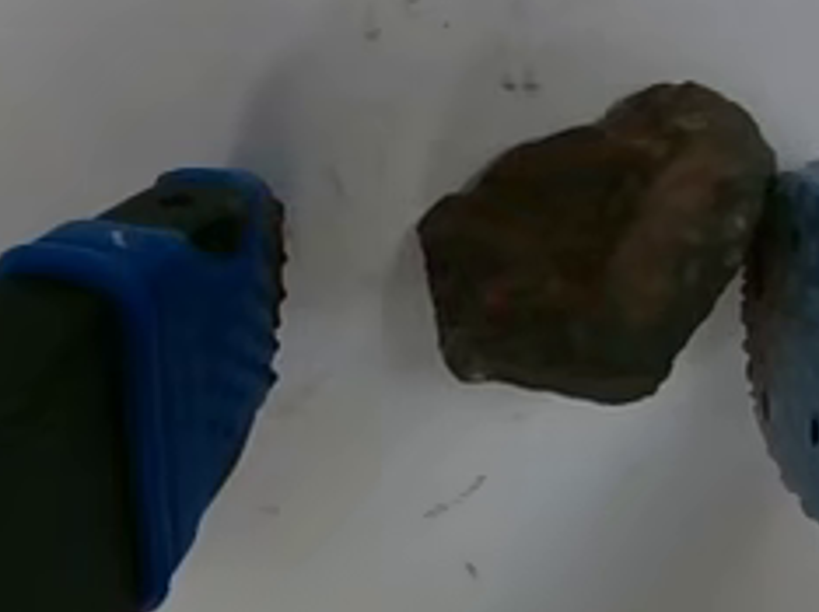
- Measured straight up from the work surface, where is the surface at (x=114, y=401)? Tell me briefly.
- It's 1.6 centimetres up.
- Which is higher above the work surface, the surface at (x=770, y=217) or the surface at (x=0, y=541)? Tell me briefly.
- The surface at (x=0, y=541) is higher.
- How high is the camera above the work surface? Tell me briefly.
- It's 10.6 centimetres up.
